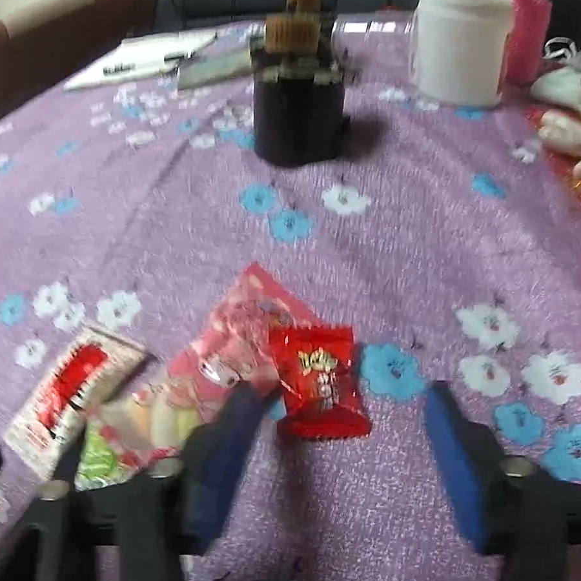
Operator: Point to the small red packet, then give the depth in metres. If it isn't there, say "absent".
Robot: (322, 381), 0.130 m
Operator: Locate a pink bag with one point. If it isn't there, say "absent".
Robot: (228, 342)
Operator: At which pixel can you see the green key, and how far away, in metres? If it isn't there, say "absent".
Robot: absent
